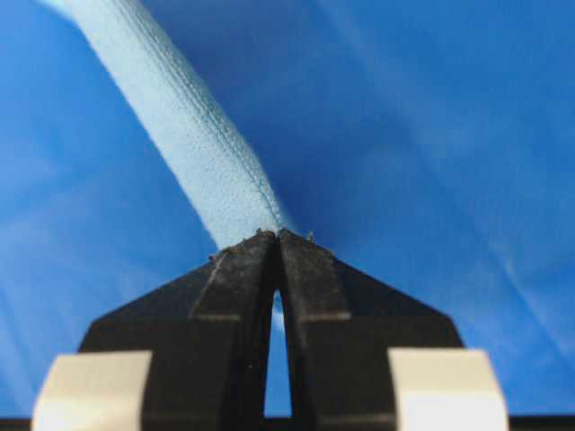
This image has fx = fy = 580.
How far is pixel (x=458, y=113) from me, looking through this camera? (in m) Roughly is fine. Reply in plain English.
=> Its depth is about 0.33 metres.
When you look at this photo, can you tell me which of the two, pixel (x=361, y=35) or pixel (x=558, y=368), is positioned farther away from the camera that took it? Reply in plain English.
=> Pixel (x=361, y=35) is farther.
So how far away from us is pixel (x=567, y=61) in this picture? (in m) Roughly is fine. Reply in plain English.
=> Looks like 0.33 metres.
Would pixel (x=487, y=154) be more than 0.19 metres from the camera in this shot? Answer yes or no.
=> Yes.
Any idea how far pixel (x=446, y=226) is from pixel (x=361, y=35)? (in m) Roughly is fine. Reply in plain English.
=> Around 0.12 metres.
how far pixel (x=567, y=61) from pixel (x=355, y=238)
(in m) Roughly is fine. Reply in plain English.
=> Straight line: 0.16 metres.
